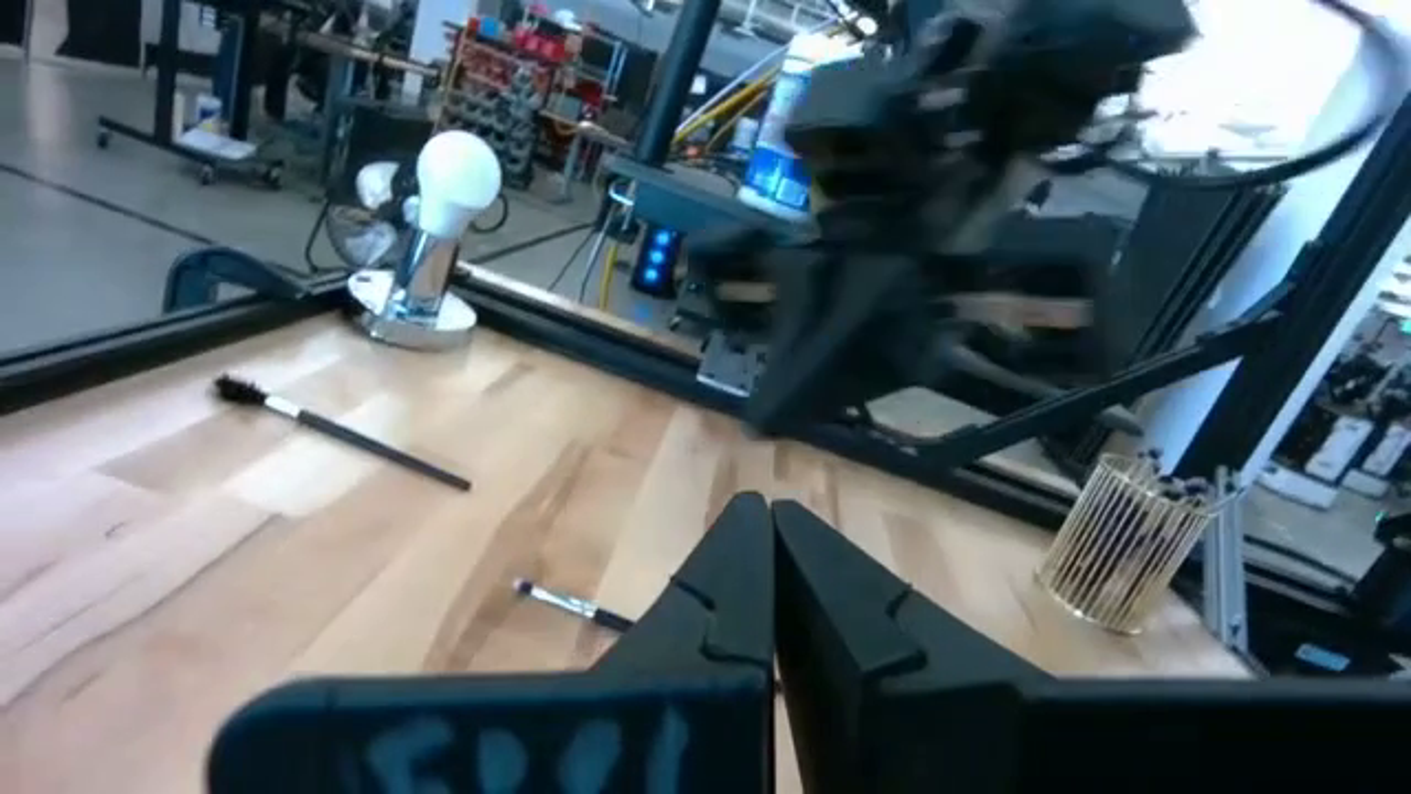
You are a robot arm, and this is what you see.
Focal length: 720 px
To centre the white bulb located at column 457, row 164, which direction would be productive to pan, right or left? Format: JSON
=> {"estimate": "left"}
If a printed copy of the photo were rotated by 180 degrees once, where would the white bulb be, right or left? Format: JSON
=> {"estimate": "right"}
